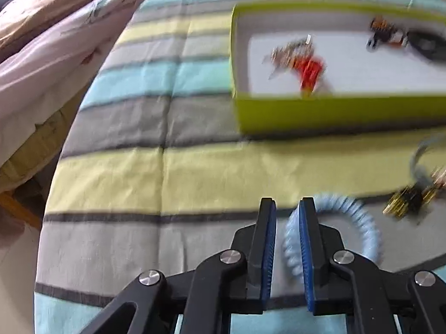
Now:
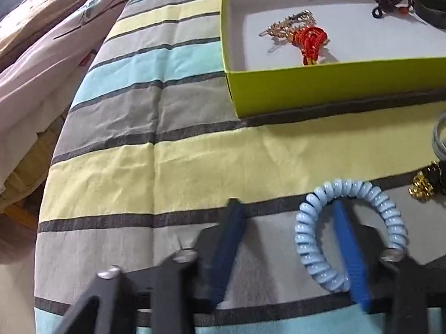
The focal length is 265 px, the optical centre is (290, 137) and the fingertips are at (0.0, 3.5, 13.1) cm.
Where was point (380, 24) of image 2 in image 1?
[374, 55]
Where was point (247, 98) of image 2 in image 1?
[249, 118]
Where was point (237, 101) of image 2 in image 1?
[240, 120]
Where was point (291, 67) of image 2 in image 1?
[289, 94]
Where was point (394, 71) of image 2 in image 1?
[380, 105]
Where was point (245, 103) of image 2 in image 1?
[247, 123]
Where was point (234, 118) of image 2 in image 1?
[237, 134]
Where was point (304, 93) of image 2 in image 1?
[300, 118]
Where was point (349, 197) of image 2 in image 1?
[332, 211]
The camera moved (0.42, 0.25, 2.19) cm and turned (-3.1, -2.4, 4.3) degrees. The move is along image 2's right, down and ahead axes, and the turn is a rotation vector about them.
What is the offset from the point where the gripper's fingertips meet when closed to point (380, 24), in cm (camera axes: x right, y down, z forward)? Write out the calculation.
In image 1: (374, 55)
Lens distortion: too large to triangulate
Depth by eye: about 21.9 cm
Right of the camera: about 8.4 cm
Down from the camera: about -10.5 cm
From the fingertips = (right, down, depth) - fingertips = (8.4, -10.5, 21.9) - (0.0, 3.5, 13.1) = (8.4, -14.0, 8.8) cm
Between the fingers? no
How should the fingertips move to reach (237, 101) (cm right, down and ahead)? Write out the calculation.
In image 1: (240, 120)
Lens distortion: small
Without the rotation = (240, 120) rotated by (3.1, 2.4, -4.3) degrees = (250, 109)
Shift in x = 250 - 237 = 13 px
Pixels from centre = 250 - 290 = -40 px
Depth = (focal length * move right - pixels from centre * move ahead) / shift = (265 * 0.42 - (-40) * 2.19) / 13 = (111.3 - (-87.6)) / 13 = 198.9 / 13 = 15.3 cm
Right of the camera = (x - centre x) * depth / focal length = (237 - 290) * 15.3 / 265 = -3.1 cm
Down from the camera = (y - centre y) * depth / focal length = (101 - 137) * 15.3 / 265 = -2.1 cm
From the fingertips = (right, down, depth) - fingertips = (-3.1, -2.1, 15.3) - (0.0, 3.5, 13.1) = (-3.1, -5.6, 2.2) cm
Between the fingers? no
